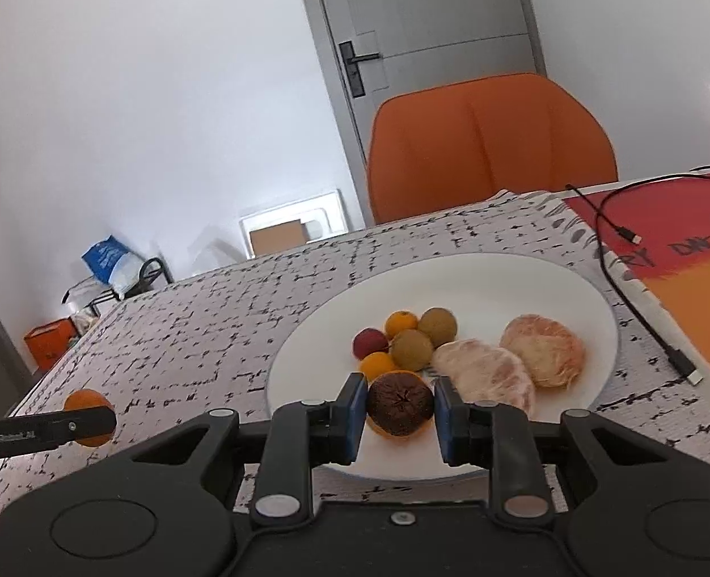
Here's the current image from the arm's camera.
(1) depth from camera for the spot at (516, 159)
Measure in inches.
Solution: Estimated at 29.5 inches.
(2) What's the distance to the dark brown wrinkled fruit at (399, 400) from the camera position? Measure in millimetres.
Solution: Its depth is about 124 millimetres.
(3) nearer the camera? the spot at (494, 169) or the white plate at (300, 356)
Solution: The white plate at (300, 356) is nearer.
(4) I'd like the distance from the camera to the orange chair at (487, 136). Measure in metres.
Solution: 0.759 metres.
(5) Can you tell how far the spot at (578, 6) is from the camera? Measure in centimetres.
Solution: Approximately 99.0 centimetres.
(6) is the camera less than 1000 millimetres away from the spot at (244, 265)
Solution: Yes.
